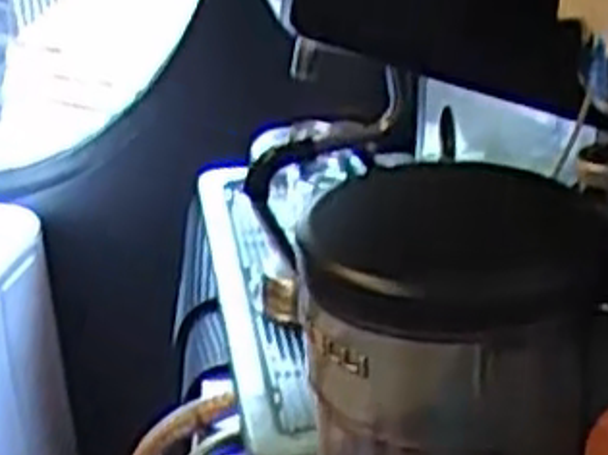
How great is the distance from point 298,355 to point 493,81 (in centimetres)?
26.4

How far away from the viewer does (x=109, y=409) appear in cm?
171.6

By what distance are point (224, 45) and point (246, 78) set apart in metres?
0.042

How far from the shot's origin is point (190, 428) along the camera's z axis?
38.54 inches

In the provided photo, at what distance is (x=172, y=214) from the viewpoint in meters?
1.436

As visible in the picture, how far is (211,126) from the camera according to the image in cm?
128.8

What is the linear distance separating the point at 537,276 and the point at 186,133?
3.124 ft

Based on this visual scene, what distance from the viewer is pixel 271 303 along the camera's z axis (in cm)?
78.5

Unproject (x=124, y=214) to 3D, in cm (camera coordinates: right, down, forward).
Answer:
(-23.1, -1.6, 152.6)

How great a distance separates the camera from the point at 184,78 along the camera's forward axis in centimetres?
129.0

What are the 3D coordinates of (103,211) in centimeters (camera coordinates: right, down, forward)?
(-26.5, -2.2, 156.4)

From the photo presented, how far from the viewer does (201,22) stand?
1208 millimetres

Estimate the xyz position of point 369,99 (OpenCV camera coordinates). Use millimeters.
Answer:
(50, -99, 914)

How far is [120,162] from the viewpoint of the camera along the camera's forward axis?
150.1 centimetres

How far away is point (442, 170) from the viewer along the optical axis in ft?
1.716
